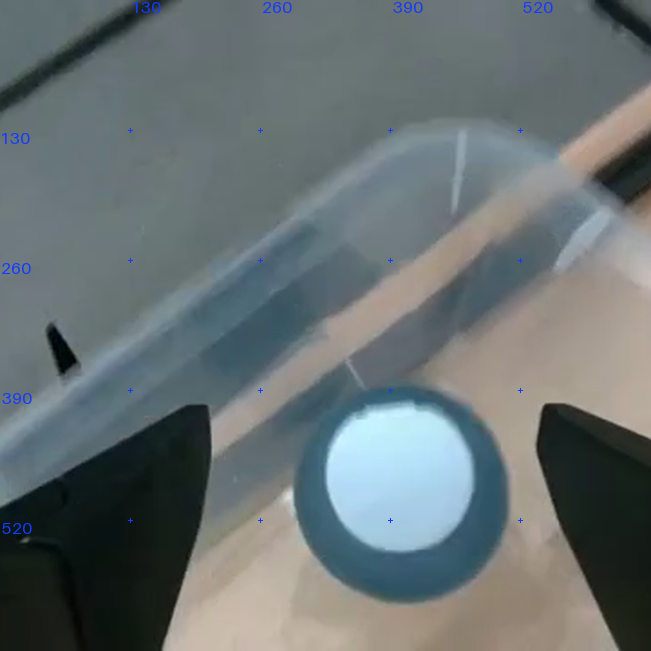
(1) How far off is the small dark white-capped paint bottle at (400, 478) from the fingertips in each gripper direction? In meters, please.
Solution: 0.002 right, then 0.005 down, then 0.006 back
